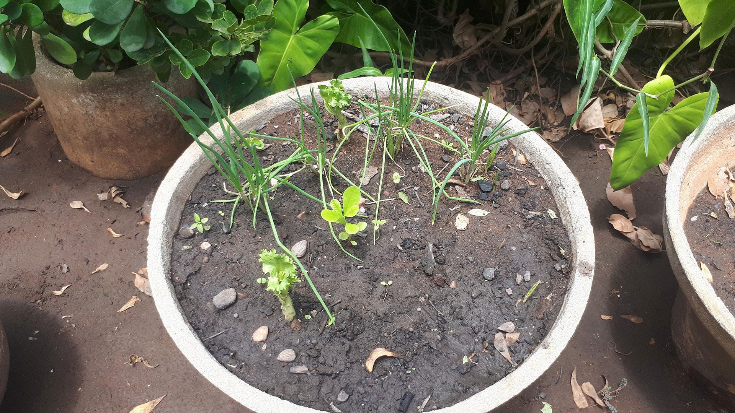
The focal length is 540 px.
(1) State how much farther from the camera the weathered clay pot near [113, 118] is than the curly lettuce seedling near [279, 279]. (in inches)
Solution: The weathered clay pot near [113, 118] is farther by 13 inches.
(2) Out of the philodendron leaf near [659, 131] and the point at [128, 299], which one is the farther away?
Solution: That would be the point at [128, 299].
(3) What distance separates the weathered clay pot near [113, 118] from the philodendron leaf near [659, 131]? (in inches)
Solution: About 31 inches apart.
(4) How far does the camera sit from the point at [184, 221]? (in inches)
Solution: Estimated at 25 inches.
